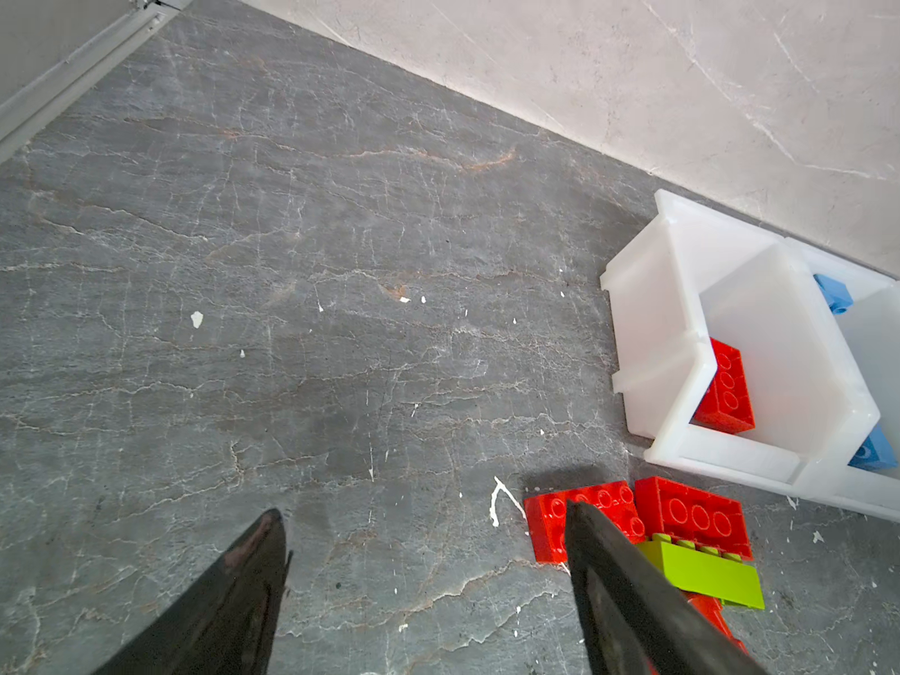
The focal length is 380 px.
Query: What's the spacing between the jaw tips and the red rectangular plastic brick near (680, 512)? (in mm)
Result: 216
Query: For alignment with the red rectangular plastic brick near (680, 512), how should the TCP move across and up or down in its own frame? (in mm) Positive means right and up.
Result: (155, -116)
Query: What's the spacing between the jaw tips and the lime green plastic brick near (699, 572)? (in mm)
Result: 201
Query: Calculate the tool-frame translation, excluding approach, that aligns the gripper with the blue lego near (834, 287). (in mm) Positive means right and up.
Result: (342, -32)
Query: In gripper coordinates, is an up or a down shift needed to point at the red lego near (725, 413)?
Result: down
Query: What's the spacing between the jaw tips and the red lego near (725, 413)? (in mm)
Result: 288
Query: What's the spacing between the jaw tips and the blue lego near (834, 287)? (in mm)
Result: 413
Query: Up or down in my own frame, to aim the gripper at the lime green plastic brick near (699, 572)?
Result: down
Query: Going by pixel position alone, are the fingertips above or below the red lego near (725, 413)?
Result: below
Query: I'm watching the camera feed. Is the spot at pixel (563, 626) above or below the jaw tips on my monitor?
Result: below
